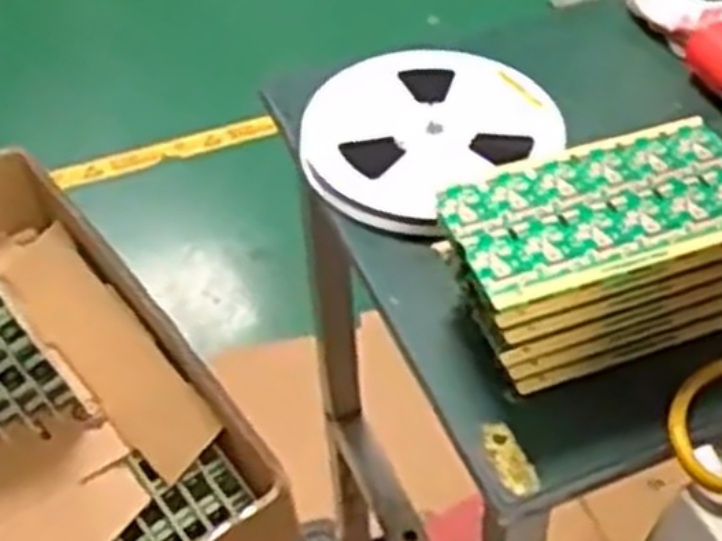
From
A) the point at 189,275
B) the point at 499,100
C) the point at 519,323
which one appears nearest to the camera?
the point at 519,323

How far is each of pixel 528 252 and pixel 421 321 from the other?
5.07 inches

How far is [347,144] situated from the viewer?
0.728m

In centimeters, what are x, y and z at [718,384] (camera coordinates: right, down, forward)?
(20.2, 6.5, 60.1)

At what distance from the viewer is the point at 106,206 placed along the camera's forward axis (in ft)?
6.070

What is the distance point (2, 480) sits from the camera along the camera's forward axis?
70.3 centimetres

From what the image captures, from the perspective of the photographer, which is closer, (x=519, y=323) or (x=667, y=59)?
(x=519, y=323)

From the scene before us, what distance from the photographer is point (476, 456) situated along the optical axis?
59.1 centimetres

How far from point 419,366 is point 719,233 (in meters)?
0.187

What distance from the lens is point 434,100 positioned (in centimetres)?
76.6

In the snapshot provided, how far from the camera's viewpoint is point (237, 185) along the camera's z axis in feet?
6.259

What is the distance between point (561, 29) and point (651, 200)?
340mm

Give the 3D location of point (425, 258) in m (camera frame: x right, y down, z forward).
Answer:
(0.042, -0.008, 0.698)

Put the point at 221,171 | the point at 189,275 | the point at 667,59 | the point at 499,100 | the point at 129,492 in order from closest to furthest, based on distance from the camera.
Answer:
the point at 129,492, the point at 499,100, the point at 667,59, the point at 189,275, the point at 221,171

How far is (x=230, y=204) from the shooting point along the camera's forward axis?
1882 mm

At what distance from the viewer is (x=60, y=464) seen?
2.323 ft

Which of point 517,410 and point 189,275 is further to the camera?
point 189,275

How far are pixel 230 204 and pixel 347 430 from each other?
0.878 metres

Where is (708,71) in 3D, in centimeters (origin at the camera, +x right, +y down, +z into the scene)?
(25.5, -14.6, 77.5)

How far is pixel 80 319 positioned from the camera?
77.2 cm

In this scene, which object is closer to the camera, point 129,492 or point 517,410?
point 517,410

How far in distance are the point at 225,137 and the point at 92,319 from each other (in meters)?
1.235

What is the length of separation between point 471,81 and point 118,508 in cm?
36.9
